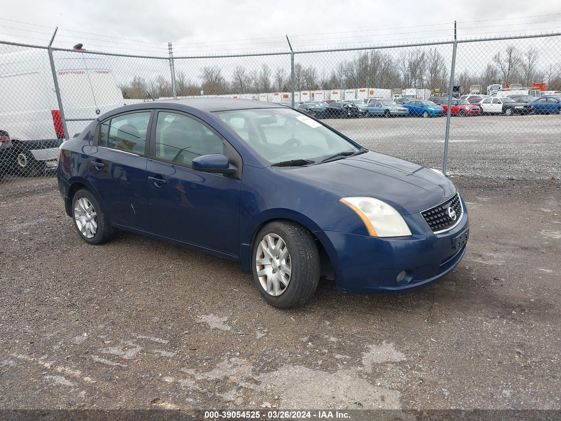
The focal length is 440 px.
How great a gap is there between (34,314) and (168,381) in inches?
63.8

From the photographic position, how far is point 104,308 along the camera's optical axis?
3.66 metres

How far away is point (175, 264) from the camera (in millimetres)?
4570

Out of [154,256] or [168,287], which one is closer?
[168,287]

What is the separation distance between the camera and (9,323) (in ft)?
11.3

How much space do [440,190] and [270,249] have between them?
1.44 metres

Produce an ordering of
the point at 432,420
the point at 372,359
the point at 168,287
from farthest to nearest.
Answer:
the point at 168,287
the point at 372,359
the point at 432,420

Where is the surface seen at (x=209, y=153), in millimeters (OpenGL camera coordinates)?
(-614, 497, -3855)

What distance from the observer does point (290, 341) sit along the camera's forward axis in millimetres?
3084

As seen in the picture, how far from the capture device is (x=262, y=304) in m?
3.66

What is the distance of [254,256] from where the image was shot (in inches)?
142

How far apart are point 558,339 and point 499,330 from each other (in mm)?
357

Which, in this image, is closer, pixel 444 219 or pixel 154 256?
pixel 444 219

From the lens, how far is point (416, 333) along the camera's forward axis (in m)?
3.14

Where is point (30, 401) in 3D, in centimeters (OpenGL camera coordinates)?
(-143, -109, -253)

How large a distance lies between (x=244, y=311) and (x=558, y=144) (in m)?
14.7

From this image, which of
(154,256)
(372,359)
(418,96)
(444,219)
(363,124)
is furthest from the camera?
(363,124)

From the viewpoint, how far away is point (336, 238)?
3146mm

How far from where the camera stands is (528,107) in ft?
78.3

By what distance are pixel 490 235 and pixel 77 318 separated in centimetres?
442

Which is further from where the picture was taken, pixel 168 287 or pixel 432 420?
pixel 168 287

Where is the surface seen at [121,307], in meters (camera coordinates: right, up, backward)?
(-1.32, -0.80, -3.67)

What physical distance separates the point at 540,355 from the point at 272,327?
176 cm
